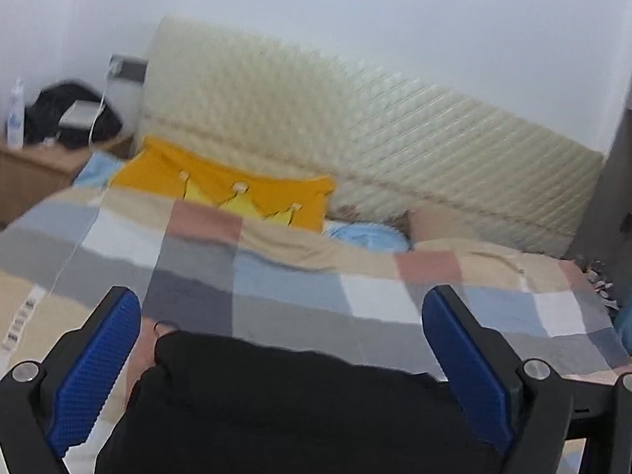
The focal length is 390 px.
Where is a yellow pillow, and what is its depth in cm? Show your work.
Location: (226, 183)
Opposite edges: (129, 160), (327, 205)
Apparent size = √((327 - 129)² + (205 - 160)²) = 203 px
Physical size ≈ 60.7 cm
Distance from the camera = focal length × physical size / apparent size = 390 × 60.7 / 203 = 116.6 cm
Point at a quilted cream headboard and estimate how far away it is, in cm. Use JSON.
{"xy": [351, 121], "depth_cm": 120.4}
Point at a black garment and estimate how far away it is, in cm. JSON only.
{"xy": [288, 435], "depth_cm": 34.5}
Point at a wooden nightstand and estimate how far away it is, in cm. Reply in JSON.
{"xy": [31, 177], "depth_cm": 103.8}
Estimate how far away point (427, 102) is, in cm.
116.8
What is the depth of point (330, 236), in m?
1.027
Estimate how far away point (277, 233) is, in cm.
96.0
